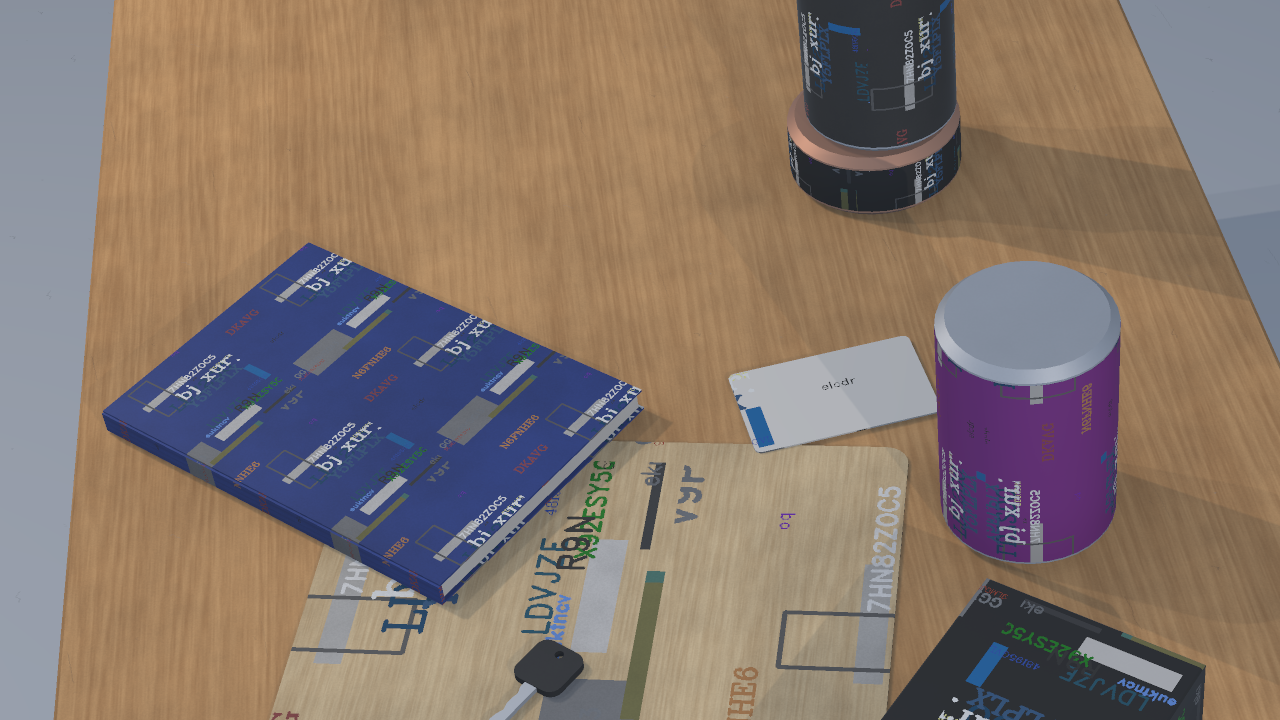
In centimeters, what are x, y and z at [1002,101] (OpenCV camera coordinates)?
(18.5, -13.2, 131.8)

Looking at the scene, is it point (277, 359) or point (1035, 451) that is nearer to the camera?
point (1035, 451)

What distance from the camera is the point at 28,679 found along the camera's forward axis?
2.099m

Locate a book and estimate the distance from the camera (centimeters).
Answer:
(375, 418), 117.0 centimeters

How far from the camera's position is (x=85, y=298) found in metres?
2.459

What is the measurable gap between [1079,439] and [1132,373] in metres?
0.138

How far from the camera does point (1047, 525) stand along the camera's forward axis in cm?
105.9

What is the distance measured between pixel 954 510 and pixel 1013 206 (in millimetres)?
228

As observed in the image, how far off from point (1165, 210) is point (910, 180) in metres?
0.123

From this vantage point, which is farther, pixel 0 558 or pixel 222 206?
pixel 0 558

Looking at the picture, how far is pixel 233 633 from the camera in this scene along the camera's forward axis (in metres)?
1.097

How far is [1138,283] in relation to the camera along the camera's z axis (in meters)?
1.204

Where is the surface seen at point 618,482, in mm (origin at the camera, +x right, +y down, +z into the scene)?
(-9, 54, 1139)

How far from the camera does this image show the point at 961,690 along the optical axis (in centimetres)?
98.5

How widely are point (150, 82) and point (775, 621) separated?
0.538 meters

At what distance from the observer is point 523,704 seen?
3.439 ft

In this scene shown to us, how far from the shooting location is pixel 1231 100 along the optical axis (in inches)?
98.50

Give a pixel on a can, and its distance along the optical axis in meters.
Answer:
(1027, 410), 1.016 meters

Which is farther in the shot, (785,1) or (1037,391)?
(785,1)
